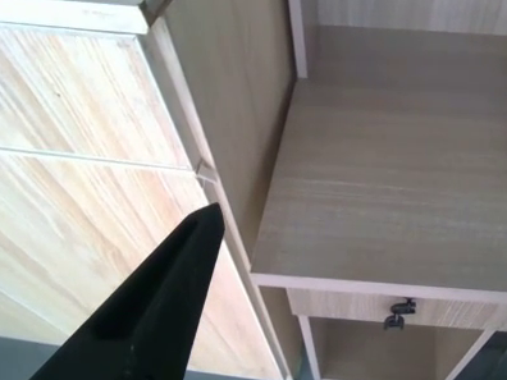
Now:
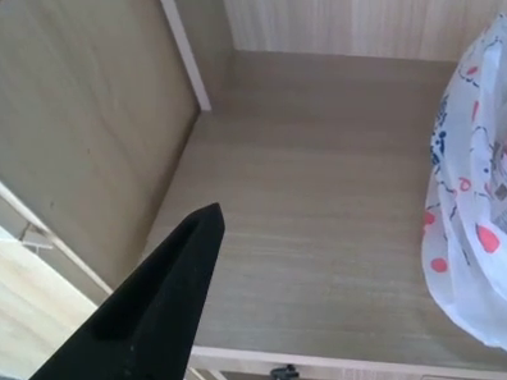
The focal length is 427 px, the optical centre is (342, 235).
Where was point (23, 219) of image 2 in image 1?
[198, 153]
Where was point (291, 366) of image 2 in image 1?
[410, 300]
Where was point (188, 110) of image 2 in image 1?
[288, 77]
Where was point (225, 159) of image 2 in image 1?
[328, 120]
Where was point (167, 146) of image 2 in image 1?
[275, 107]
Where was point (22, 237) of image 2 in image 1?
[197, 169]
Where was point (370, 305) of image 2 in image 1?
[484, 244]
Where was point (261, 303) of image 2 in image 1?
[385, 243]
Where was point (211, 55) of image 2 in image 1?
[309, 25]
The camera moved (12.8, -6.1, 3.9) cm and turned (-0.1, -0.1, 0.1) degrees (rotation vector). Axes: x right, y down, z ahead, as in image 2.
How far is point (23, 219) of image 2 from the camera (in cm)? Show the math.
In image 1: (198, 153)
Lens distortion: small
With the camera's turn undone = (198, 153) rotated by (0.1, 0.1, -0.1) degrees = (199, 153)
Parallax in x = 199 - 23 = 176 px
Pixels from centre = 199 - 342 = -143 px
Depth = (focal length * move right - pixels from centre * move ahead) / parallax = (427 * 12.8 - (-143) * 3.9) / 176 = (5465.6 - (-557.7)) / 176 = 6023.3 / 176 = 34.2 cm
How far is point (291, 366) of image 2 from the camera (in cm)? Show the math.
In image 1: (410, 300)
Lens distortion: small
With the camera's turn undone = (410, 300) rotated by (0.1, 0.1, -0.1) degrees = (411, 299)
Parallax in x = 411 - 291 = 120 px
Pixels from centre = 411 - 342 = 69 px
Depth = (focal length * move right - pixels from centre * move ahead) / parallax = (427 * 12.8 - 69 * 3.9) / 120 = (5465.6 - 269.1) / 120 = 5196.5 / 120 = 43.3 cm
